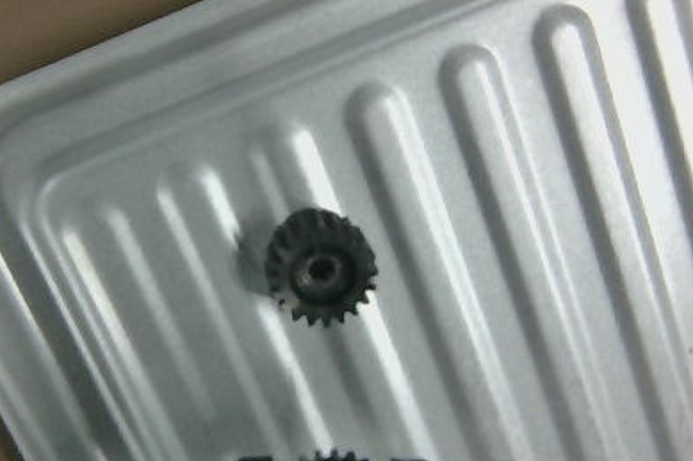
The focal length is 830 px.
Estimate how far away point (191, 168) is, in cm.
16.2
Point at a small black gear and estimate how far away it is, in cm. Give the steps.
Position in the image: (321, 267)
Edges: (287, 219), (349, 312)
Size in pixels = √((349 - 287)² + (312 - 219)²) = 112 px
Actual size ≈ 2.2 cm
Distance from the camera = focal length × actual size / size in pixels = 830 × 2.2 / 112 = 16.3 cm
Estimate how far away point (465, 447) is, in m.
0.182
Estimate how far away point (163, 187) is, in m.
0.163
